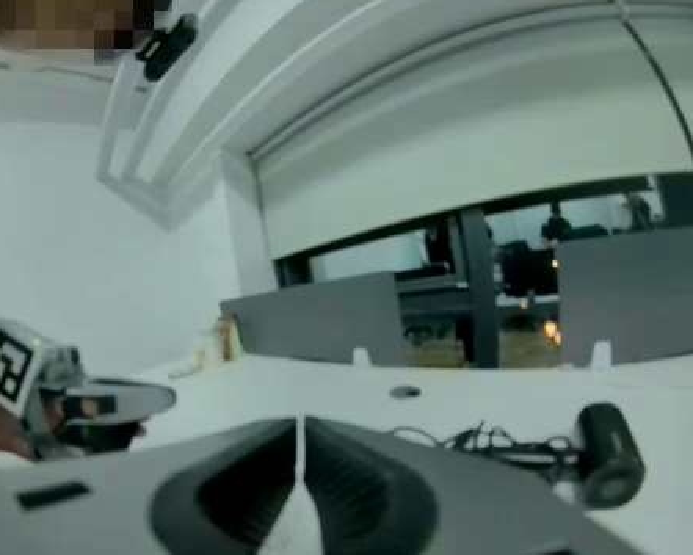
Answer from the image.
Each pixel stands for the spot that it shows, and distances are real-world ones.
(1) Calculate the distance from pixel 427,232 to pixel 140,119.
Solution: 246.4 centimetres
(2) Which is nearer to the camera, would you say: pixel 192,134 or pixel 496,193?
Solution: Pixel 496,193
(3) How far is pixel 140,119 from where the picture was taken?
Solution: 141.9 centimetres
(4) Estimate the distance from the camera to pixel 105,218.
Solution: 106.8 centimetres
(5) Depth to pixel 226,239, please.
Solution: 103.3 centimetres
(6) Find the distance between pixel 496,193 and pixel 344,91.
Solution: 67.8 centimetres
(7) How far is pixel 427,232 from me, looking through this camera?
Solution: 89.6 centimetres
